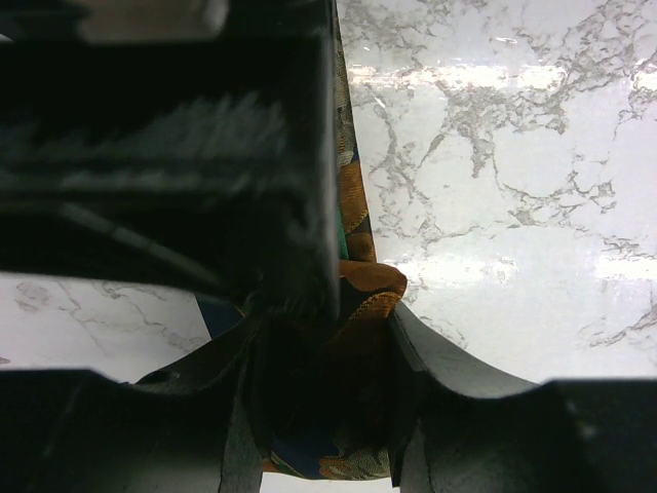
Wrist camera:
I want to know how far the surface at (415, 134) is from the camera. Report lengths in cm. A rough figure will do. Roughly 14cm from the viewpoint.
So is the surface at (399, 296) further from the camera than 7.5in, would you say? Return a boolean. false
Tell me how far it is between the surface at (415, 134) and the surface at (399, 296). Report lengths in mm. Close to 61mm.
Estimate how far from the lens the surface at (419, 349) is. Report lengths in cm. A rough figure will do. About 9cm.
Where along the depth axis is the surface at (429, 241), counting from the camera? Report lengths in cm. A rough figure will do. Maybe 16cm.
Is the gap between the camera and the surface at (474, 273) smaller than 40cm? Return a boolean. true
